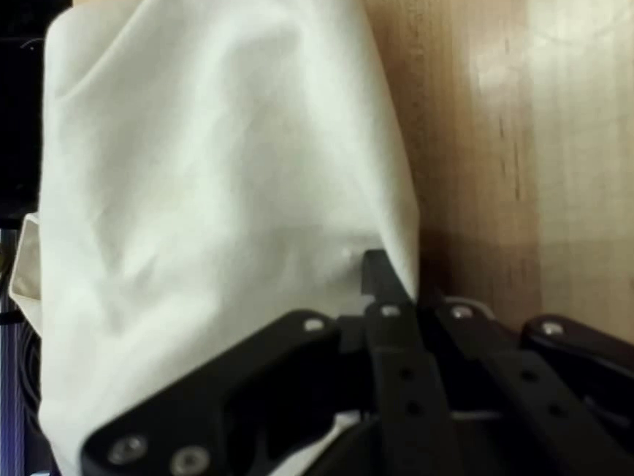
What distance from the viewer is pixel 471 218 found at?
16.5 cm

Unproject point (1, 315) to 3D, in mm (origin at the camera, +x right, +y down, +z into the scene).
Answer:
(-354, 87, 593)

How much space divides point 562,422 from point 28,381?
0.57 meters

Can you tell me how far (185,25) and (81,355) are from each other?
12.6 centimetres

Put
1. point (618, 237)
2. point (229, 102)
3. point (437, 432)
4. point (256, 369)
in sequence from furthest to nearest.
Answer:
point (229, 102)
point (618, 237)
point (256, 369)
point (437, 432)

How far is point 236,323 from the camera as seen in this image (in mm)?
167

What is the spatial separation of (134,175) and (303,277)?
0.08 metres

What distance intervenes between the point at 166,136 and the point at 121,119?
0.02m

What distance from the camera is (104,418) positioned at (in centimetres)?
18.1

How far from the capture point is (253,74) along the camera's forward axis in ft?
0.58

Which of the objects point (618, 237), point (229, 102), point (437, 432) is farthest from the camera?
point (229, 102)

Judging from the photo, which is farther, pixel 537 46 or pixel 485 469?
pixel 537 46

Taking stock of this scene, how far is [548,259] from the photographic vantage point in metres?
0.15

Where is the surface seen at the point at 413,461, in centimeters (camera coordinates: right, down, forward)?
(1.3, 3.0, 7.4)

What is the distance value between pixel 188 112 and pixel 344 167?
63 mm

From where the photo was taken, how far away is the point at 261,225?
170mm

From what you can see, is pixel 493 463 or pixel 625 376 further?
pixel 625 376

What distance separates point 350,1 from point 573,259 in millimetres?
97

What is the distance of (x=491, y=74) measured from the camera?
162mm

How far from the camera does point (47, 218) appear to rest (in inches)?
8.20

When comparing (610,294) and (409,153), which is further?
(409,153)

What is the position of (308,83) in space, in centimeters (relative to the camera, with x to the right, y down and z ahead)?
(-0.3, -4.8, 16.7)

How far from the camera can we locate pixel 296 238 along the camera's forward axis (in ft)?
0.56
